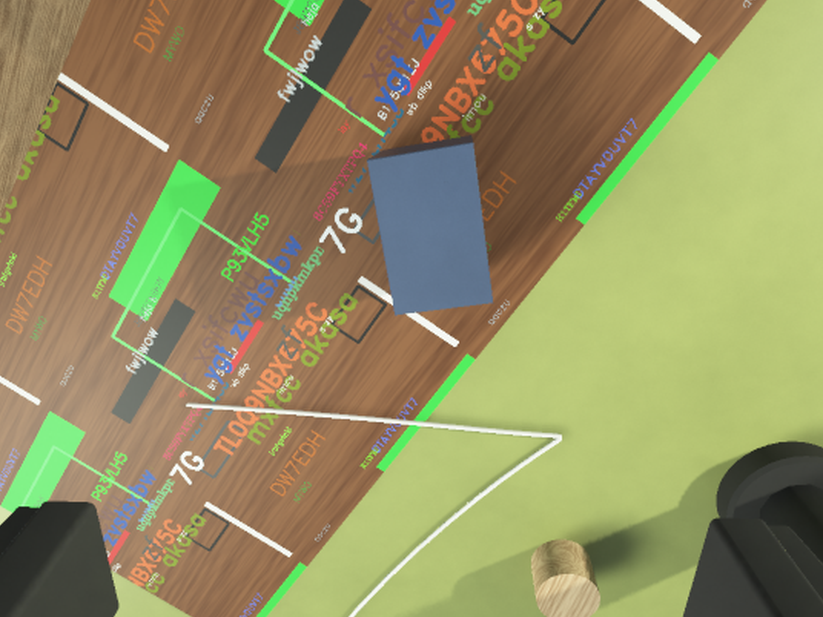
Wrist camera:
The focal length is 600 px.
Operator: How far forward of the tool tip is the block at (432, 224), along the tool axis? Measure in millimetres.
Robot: About 246 mm.
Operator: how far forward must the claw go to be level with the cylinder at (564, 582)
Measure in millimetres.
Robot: Estimated 254 mm.
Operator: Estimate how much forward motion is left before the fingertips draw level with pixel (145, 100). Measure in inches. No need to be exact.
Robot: 13 in or so.
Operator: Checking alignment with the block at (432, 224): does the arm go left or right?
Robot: Should be right.
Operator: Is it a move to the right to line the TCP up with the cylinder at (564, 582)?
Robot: Yes.
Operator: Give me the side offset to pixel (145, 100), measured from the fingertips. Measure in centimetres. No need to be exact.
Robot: Something like 17 cm left.
